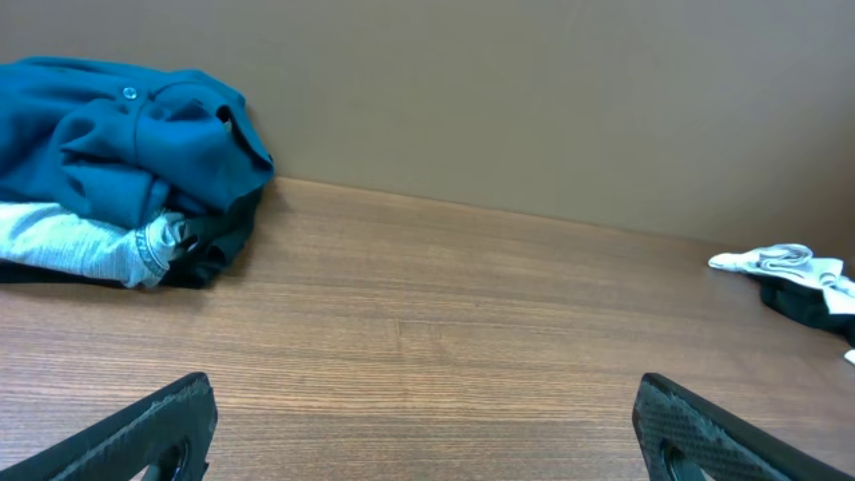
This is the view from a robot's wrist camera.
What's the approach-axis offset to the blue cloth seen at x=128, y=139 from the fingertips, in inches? 10.3
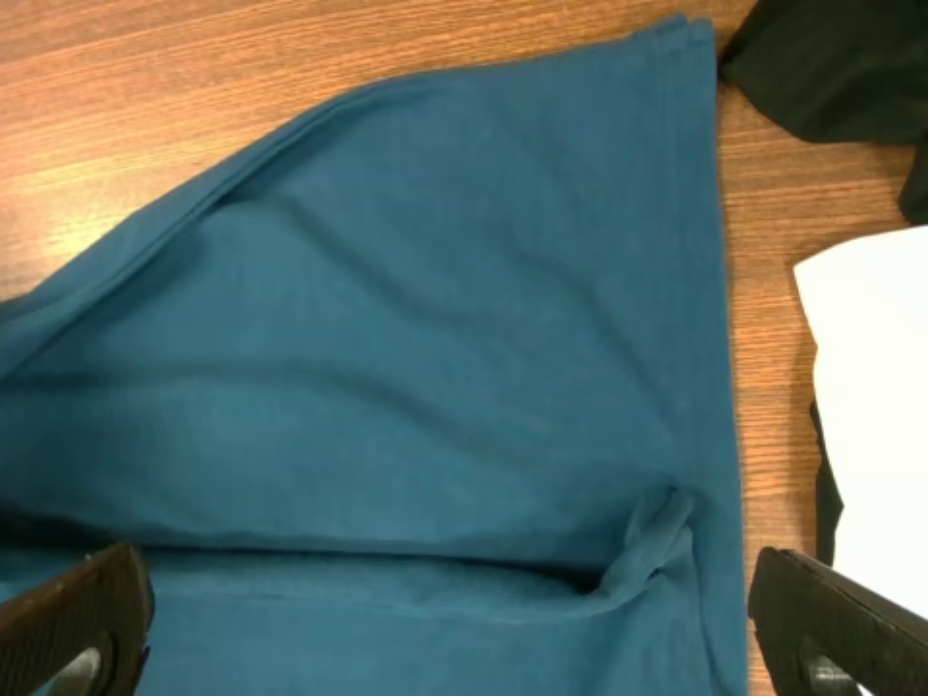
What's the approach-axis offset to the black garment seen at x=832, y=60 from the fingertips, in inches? 8.9
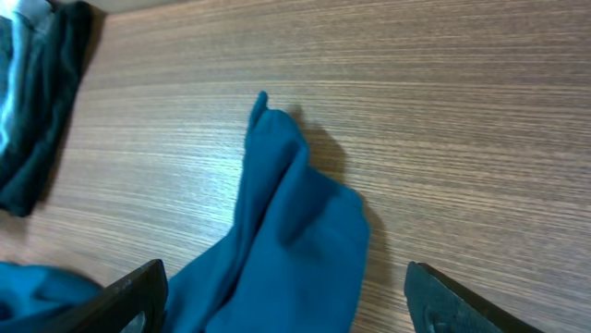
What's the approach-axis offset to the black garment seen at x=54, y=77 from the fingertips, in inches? 11.5
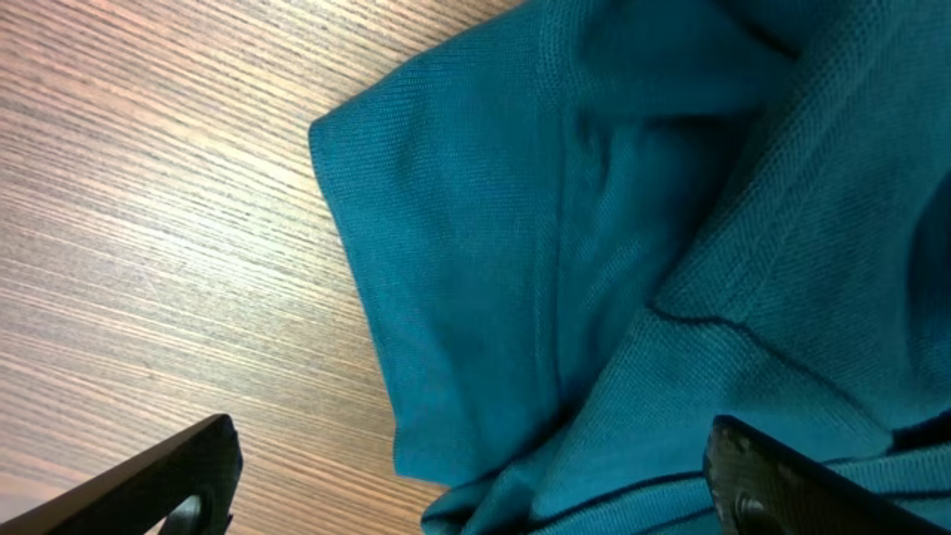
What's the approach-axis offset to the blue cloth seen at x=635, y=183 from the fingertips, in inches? 2.8
